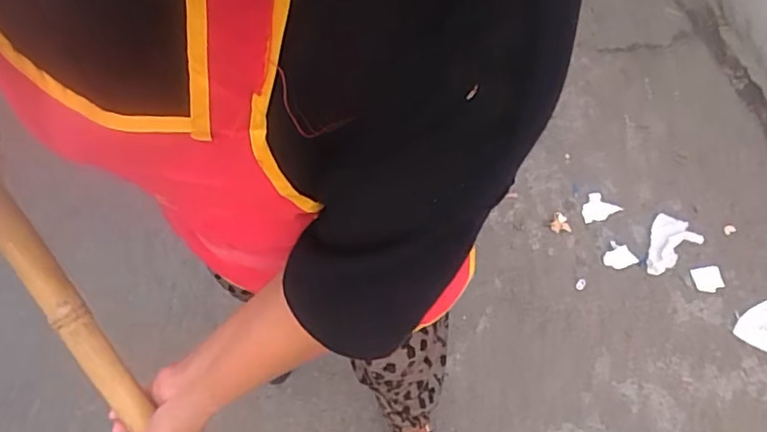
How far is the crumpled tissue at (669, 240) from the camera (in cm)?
145.5
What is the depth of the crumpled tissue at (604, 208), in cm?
150.1
